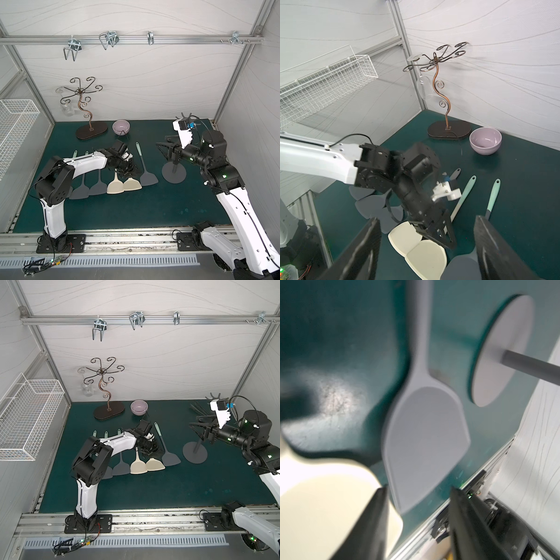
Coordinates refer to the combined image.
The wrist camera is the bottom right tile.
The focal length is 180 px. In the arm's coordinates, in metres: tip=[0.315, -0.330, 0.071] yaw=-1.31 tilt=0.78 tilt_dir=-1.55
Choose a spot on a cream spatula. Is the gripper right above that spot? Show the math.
Cream spatula: pixel (307, 510)
Where the gripper would land: (360, 432)
Offset right in the picture ~ -0.047 m
Offset up in the picture ~ -0.029 m
Picture right, in the arm's axes = (cos(yaw), sin(yaw)) = (cos(-1.31), sin(-1.31)) = (0.258, -0.966)
Picture up, in the arm's axes = (-sin(yaw), cos(yaw)) = (0.966, 0.258)
Move = offset right * picture right + offset up * picture up = -0.047 * (0.258, -0.966) + (-0.029) * (0.966, 0.258) = (-0.040, 0.038) m
Goal = tip + move = (0.315, -0.330) + (-0.040, 0.038) = (0.275, -0.292) m
Length of the move = sqrt((-0.040)**2 + 0.038**2) = 0.055 m
Lined up (within 0.02 m)? 0.055 >= 0.02, so no
